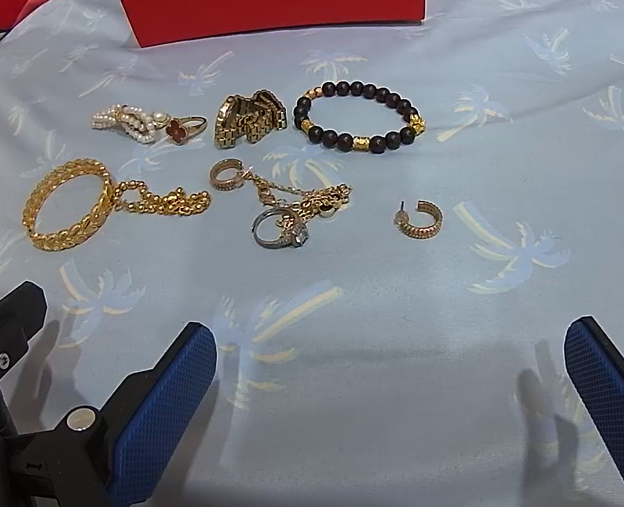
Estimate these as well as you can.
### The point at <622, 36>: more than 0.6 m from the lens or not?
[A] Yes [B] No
B

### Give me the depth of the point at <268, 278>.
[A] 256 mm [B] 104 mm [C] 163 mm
C

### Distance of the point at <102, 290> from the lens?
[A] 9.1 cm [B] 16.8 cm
B

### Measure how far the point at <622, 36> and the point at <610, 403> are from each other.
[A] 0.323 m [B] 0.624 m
A

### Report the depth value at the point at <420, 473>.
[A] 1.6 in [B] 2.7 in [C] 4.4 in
C

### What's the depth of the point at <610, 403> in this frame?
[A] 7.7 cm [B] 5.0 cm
A

